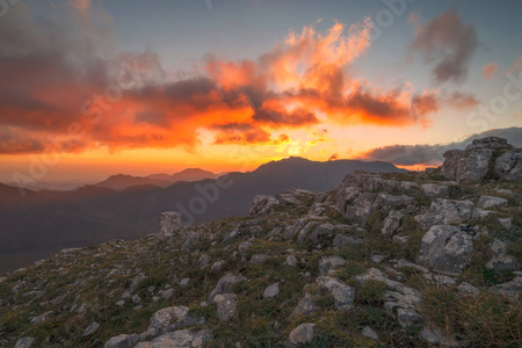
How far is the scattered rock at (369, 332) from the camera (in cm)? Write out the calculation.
Opposite edges: (362, 328), (378, 340)
Actual size ~ 41.5 cm
Size in pixels = sqrt((378 - 362)**2 + (340 - 328)**2) = 20 px
Focal length ~ 210 px
Depth = focal length * actual size / size in pixels = 210 * 41.5 / 20 = 435.8 cm
